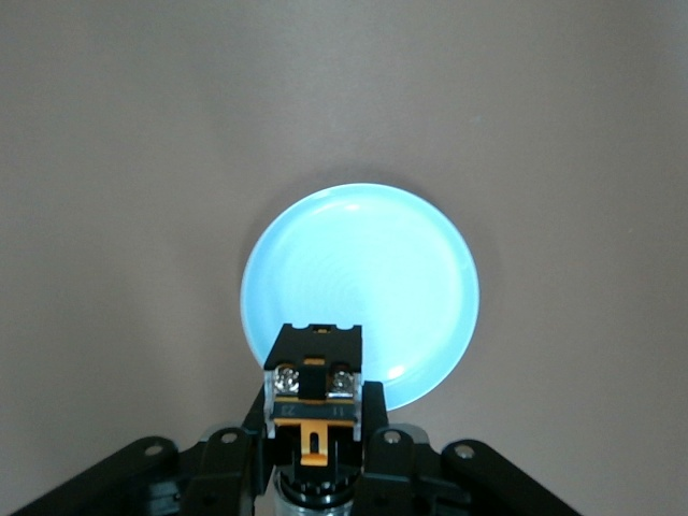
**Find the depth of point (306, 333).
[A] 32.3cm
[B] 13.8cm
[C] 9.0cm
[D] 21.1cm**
B

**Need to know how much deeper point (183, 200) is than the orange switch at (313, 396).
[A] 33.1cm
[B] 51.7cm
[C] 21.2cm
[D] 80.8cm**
C

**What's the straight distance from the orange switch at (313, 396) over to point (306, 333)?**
2.4cm

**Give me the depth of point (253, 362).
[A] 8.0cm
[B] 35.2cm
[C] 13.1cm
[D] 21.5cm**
B

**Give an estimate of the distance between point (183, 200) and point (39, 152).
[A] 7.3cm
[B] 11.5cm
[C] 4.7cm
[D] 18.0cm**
B

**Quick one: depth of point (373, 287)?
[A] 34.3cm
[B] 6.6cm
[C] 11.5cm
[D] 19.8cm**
A

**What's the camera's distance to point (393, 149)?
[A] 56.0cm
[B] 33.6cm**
B

